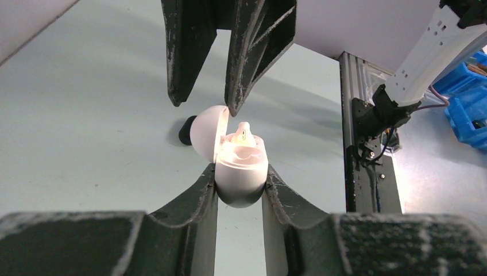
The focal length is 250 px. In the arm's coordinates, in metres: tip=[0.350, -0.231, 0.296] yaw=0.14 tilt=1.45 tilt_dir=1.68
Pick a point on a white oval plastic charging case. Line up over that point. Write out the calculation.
White oval plastic charging case: at (234, 150)
Going straight down, the gripper lands at: (242, 170)
Error right in the picture ≈ -0.012 m
Error up in the picture ≈ -0.007 m (measured in the arm's xy plane; from this camera angle, the point appears above the landing spot)
Picture right, in the arm's axes = (cos(yaw), sin(yaw)) = (cos(0.14), sin(0.14)) = (0.990, 0.140)
Picture up, in the arm's axes = (-sin(yaw), cos(yaw)) = (-0.140, 0.990)
Move = error right × picture right + error up × picture up = -0.012 × (0.990, 0.140) + (-0.007) × (-0.140, 0.990) = (-0.011, -0.009) m
Goal = tip + move = (0.350, -0.231) + (-0.011, -0.009) = (0.339, -0.240) m
Distance to move = √((-0.011)² + (-0.009)²) = 0.014 m
Already lined up (within 0.02 m)? 0.014 < 0.02, so yes
